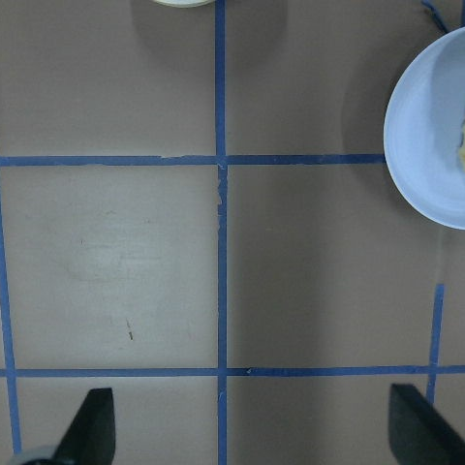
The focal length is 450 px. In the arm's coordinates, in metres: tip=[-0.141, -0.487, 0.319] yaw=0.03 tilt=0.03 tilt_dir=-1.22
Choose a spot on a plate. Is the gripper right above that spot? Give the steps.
Plate: at (434, 91)
Going straight down, the gripper lands at: (224, 244)
Gap right in the image ≈ 0.217 m
Gap up in the image ≈ 0.154 m
Image right, in the arm's axes = (cos(yaw), sin(yaw)) = (cos(0.03), sin(0.03)) = (1.000, 0.030)
Image up, in the arm's axes = (-sin(yaw), cos(yaw)) = (-0.030, 1.000)
Move = gap right * image right + gap up * image up = 0.217 * (1.000, 0.030) + 0.154 * (-0.030, 1.000) = (0.212, 0.161) m
Goal = tip + move = (-0.141, -0.487) + (0.212, 0.161) = (0.071, -0.326) m
Length of the move = sqrt(0.212^2 + 0.161^2) = 0.266 m
Lined up (within 0.02 m)? 0.266 >= 0.02, so no
